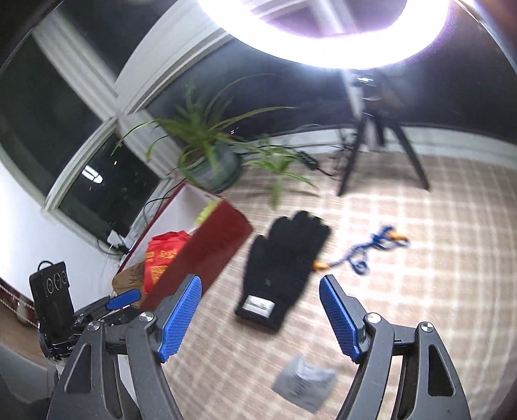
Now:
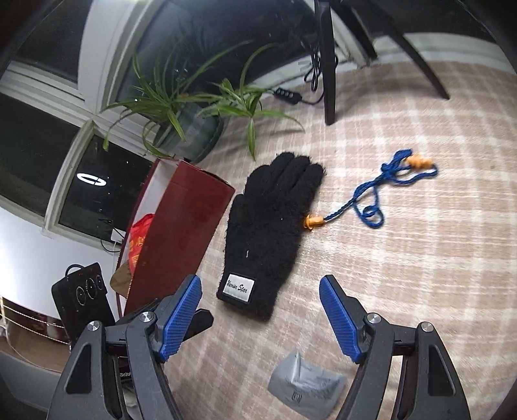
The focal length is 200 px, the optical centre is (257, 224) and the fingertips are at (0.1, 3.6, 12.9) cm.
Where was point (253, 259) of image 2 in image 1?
[269, 285]
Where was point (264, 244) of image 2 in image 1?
[279, 276]
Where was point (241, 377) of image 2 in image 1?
[246, 379]
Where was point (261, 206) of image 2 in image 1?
[279, 248]
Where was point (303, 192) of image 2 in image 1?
[313, 244]
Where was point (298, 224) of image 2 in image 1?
[307, 265]
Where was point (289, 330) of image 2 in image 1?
[294, 340]
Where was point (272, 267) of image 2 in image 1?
[284, 293]
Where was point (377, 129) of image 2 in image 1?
[373, 207]
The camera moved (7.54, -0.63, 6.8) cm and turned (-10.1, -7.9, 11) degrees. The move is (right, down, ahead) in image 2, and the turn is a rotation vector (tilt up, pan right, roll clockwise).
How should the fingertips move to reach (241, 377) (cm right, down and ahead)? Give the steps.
Match in image 1: (246, 379)
Lens distortion: too large to triangulate
Depth ~ 18.8 cm
Right of the camera ~ -1.9 cm
Down from the camera ~ 18.4 cm
From the fingertips = (right, down, depth) - fingertips = (-1.9, 18.4, 18.8) - (0.1, 3.6, 12.9) = (-2.0, 14.8, 5.9) cm
Would closing now pinch that exact spot? no
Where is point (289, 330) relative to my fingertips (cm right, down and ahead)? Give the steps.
Match in image 1: (294, 340)
Lens distortion: too large to triangulate
Depth ~ 17.7 cm
Right of the camera ~ 3.1 cm
Down from the camera ~ 10.5 cm
From the fingertips = (right, down, depth) - fingertips = (3.1, 10.5, 17.7) - (0.1, 3.6, 12.9) = (3.0, 6.9, 4.8) cm
Would closing now pinch that exact spot? no
